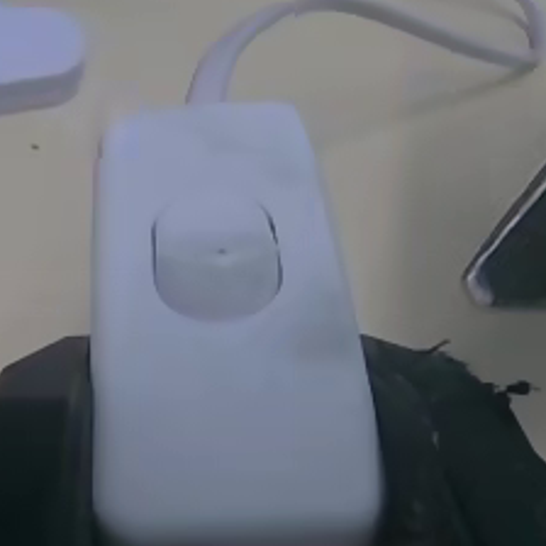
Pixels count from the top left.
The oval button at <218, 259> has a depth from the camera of 87 mm.
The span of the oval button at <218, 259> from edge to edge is 11 mm.
